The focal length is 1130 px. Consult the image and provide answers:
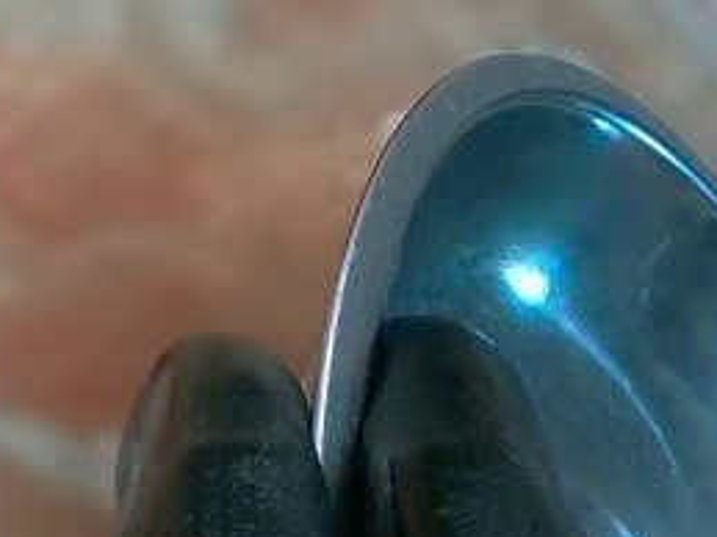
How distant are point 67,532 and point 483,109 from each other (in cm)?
8.7

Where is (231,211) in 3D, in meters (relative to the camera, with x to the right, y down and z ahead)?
(-0.026, -0.011, 0.229)

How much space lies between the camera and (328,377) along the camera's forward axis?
8.9cm

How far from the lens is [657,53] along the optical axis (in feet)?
1.342

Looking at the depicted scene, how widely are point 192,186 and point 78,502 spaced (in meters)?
0.079

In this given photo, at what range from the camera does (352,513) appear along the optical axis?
0.267 feet

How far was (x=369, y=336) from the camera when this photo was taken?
96 mm

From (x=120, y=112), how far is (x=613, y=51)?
8.36 inches

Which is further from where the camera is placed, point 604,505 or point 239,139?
point 239,139

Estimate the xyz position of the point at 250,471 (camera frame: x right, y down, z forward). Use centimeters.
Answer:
(-0.7, 1.3, 7.0)

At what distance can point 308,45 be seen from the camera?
0.281 m

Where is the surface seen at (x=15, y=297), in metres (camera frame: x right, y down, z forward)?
(-0.058, 0.005, 0.184)

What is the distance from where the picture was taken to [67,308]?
19.0 cm

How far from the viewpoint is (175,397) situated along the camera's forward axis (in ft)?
0.263

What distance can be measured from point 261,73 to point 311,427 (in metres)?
0.190

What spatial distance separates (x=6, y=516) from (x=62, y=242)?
5.6 centimetres

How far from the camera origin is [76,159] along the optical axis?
21.2 centimetres

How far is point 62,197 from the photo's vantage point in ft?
0.670

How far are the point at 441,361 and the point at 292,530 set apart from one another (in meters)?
0.026
